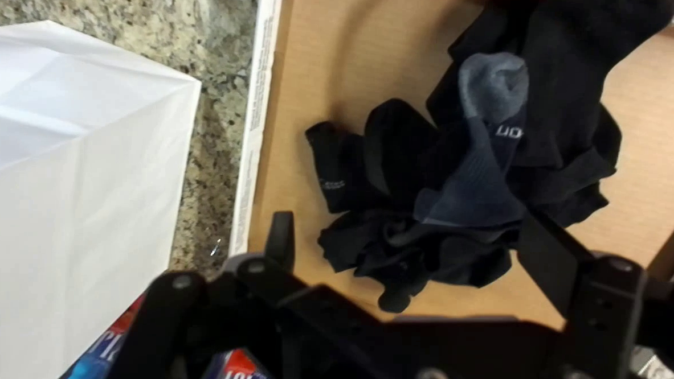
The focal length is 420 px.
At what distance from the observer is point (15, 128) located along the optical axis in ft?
0.75

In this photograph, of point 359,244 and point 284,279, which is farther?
point 359,244

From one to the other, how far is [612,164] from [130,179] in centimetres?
37.1

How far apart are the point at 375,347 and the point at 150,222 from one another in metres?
0.36

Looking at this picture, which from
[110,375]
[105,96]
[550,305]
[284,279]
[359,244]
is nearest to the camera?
[110,375]

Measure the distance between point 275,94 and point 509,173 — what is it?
0.20m

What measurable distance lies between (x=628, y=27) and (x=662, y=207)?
6.97 inches

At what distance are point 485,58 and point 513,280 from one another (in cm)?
24.3

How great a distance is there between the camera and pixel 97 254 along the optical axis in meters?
0.33

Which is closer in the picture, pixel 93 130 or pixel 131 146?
pixel 93 130

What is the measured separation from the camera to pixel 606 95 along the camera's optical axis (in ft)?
1.07

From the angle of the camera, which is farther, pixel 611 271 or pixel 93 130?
pixel 93 130

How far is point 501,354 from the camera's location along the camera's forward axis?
0.282 feet

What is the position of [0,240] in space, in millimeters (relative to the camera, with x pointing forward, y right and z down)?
(222, -180, 27)

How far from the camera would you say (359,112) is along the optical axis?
363 mm

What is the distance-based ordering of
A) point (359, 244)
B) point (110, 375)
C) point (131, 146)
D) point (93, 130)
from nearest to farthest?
point (110, 375) → point (93, 130) → point (131, 146) → point (359, 244)

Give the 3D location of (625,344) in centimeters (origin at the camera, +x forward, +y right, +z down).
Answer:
(8.0, 5.4, 2.9)

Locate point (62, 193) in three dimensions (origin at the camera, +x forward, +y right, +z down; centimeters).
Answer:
(25.6, -16.9, 0.2)

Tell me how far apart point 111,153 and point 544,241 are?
0.27 metres

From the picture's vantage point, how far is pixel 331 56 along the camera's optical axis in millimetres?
344

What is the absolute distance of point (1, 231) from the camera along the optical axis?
0.722 ft

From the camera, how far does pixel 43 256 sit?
26.1 centimetres

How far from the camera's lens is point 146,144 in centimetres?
32.6
